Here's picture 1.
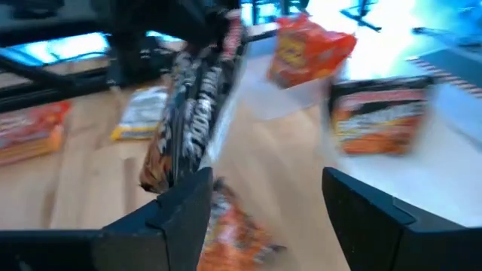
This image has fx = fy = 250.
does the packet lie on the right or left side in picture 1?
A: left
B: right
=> B
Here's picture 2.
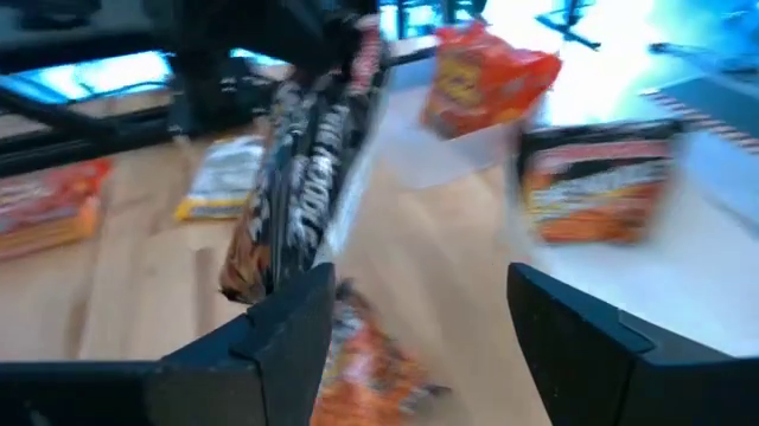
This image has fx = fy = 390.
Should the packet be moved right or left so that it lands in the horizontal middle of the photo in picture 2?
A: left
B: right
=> A
